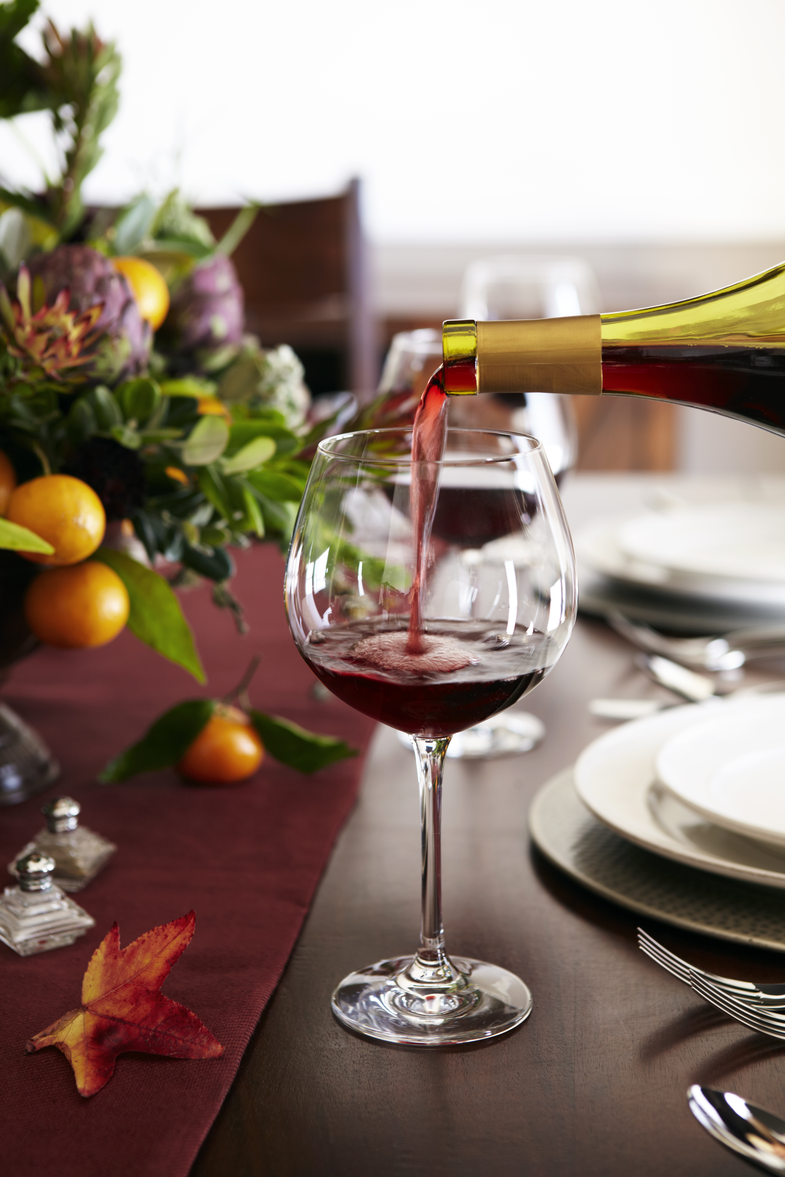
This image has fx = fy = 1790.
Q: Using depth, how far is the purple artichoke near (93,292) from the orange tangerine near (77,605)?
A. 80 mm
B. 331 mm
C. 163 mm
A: C. 163 mm
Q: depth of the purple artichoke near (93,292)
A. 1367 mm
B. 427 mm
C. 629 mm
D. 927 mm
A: D. 927 mm
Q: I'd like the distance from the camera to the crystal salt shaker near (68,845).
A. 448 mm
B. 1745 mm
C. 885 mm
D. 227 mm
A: C. 885 mm
